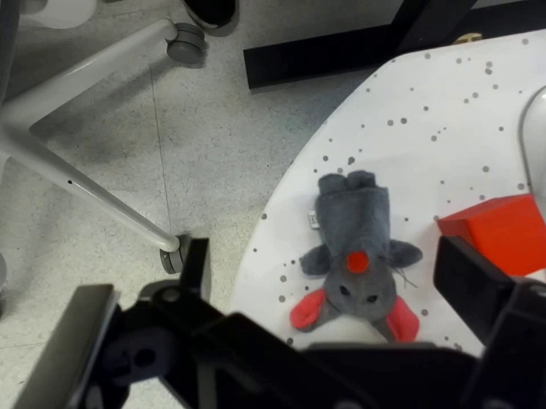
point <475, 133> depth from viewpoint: 20.0 centimetres
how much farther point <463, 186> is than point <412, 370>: 10.8 centimetres
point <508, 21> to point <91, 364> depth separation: 67.6 centimetres
